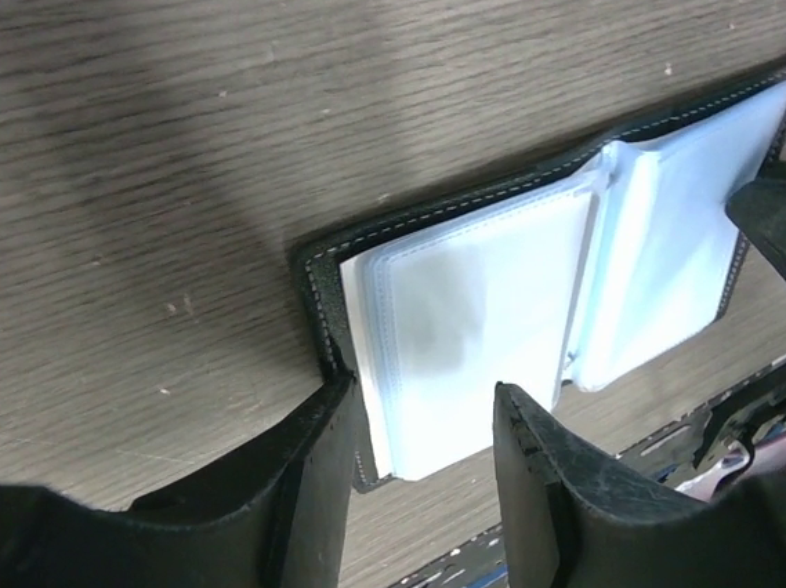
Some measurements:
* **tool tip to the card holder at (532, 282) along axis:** 2.3 centimeters.
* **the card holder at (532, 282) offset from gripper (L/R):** Right 2.8 centimeters.
